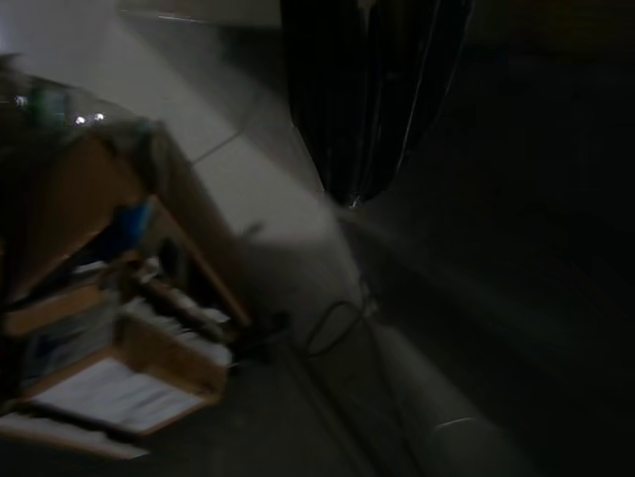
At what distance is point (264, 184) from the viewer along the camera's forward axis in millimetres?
939

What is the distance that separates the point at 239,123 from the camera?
83.3 cm

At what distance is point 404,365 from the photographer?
0.830 m

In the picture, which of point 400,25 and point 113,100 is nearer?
point 400,25

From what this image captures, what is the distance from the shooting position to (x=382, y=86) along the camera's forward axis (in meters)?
0.074

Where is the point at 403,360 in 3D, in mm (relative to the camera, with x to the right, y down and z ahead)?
(180, 243, 833)

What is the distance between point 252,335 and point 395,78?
784mm

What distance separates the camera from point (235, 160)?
0.870 metres

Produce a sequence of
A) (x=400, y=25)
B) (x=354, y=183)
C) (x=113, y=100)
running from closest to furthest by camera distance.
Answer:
(x=400, y=25) < (x=354, y=183) < (x=113, y=100)

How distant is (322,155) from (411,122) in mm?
20

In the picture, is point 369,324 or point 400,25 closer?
point 400,25

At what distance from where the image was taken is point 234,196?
91.0cm

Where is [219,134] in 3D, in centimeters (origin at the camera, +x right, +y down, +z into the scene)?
(-20.6, -23.0, 82.4)

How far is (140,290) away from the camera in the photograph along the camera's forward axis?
0.531 meters

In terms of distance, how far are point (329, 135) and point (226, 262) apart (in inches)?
31.60

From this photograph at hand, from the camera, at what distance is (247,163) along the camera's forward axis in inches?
34.96

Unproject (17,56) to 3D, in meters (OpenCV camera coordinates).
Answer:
(-0.464, -0.291, 0.605)

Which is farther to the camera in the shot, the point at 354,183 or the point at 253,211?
the point at 253,211

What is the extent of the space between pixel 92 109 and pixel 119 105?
45 mm

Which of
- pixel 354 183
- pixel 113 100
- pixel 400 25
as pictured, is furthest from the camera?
pixel 113 100

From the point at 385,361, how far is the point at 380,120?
32.31 inches

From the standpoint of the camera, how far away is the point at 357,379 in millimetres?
836

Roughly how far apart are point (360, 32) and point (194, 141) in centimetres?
79.9
